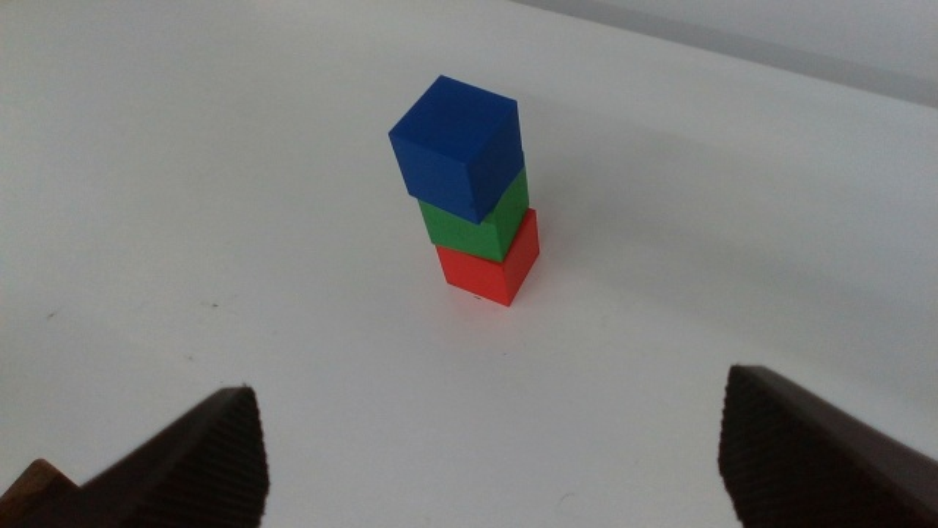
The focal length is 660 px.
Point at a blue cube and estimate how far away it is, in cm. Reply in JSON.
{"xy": [455, 134], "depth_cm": 34.8}
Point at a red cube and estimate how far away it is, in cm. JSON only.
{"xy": [490, 279], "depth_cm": 42.5}
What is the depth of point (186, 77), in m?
0.610
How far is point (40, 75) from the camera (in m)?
0.642
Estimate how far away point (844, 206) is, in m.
0.450
